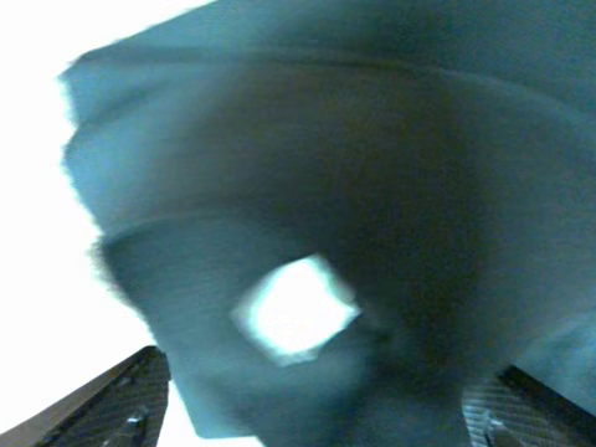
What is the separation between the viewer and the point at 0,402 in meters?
0.240

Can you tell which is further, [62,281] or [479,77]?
[62,281]

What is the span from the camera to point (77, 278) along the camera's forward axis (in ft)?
0.652

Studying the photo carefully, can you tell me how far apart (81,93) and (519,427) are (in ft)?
0.602

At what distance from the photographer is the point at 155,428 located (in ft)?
0.296

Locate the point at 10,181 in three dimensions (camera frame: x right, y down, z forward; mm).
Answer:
(-132, -19, 189)

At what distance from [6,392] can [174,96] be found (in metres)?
0.205

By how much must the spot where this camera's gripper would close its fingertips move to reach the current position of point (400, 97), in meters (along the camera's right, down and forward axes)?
(0.033, -0.080, 0.048)

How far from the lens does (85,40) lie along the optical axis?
0.528ft

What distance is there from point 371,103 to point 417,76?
0.74 inches

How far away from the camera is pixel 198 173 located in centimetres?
15.8

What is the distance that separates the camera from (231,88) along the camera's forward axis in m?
0.151

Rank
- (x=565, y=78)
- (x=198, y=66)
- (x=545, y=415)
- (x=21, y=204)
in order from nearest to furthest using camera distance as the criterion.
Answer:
(x=545, y=415)
(x=565, y=78)
(x=198, y=66)
(x=21, y=204)

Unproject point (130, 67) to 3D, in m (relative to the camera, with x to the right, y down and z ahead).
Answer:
(-0.065, -0.061, 0.159)

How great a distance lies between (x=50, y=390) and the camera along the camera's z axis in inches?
8.98

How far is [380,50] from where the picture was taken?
142 millimetres

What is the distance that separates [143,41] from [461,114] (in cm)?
12.2

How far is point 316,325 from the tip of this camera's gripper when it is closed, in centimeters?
8.1

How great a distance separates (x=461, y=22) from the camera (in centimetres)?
13.1

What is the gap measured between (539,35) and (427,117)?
0.043 m

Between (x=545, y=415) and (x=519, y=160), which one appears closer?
(x=545, y=415)

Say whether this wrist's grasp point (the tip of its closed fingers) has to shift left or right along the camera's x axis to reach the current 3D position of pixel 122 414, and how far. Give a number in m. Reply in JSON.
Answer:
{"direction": "left", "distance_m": 0.036}

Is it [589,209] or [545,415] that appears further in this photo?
[589,209]

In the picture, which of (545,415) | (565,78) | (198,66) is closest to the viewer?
(545,415)

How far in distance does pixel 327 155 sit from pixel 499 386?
97mm

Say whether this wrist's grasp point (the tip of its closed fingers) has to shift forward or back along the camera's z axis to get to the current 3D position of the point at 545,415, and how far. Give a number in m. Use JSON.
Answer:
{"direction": "back", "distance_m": 0.034}

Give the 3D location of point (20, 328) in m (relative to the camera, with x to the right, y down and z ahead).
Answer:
(-0.146, 0.055, 0.217)
